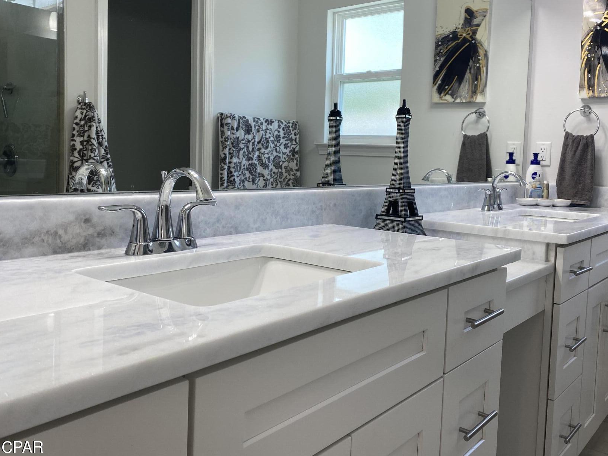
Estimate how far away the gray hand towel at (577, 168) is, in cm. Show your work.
Edges: (578, 135), (573, 204)
True span ≈ 33.8 cm
Span in pixels = sqrt((578 - 573)^2 + (204 - 135)^2) = 69 px
Focal length ≈ 560 px
Distance from the camera = focal length * true span / span in pixels = 560 * 33.8 / 69 = 274.3 cm
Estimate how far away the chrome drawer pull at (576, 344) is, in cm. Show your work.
Edges: (567, 349), (585, 336)
True span ≈ 6.9 cm
Span in pixels = sqrt((585 - 567)^2 + (349 - 336)^2) = 22 px
Distance from the camera = focal length * true span / span in pixels = 560 * 6.9 / 22 = 175.6 cm
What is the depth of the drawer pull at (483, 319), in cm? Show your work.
Edges: (469, 325), (503, 308)
True span ≈ 8.0 cm
Span in pixels = sqrt((503 - 469)^2 + (325 - 308)^2) = 38 px
Distance from the camera = focal length * true span / span in pixels = 560 * 8.0 / 38 = 117.9 cm
